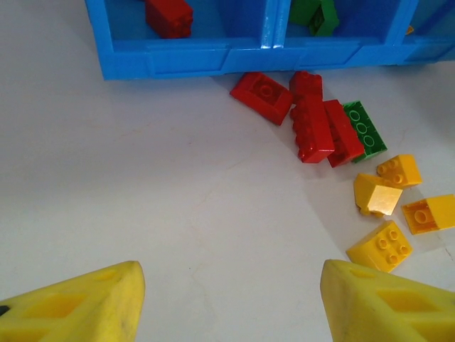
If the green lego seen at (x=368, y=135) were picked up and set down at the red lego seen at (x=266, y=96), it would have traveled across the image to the left.
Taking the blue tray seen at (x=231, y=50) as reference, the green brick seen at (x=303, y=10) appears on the right side in the photo.
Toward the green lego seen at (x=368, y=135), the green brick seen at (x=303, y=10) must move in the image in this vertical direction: down.
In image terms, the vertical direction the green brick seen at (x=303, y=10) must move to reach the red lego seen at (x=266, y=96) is down.
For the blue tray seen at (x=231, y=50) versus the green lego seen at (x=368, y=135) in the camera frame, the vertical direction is up.
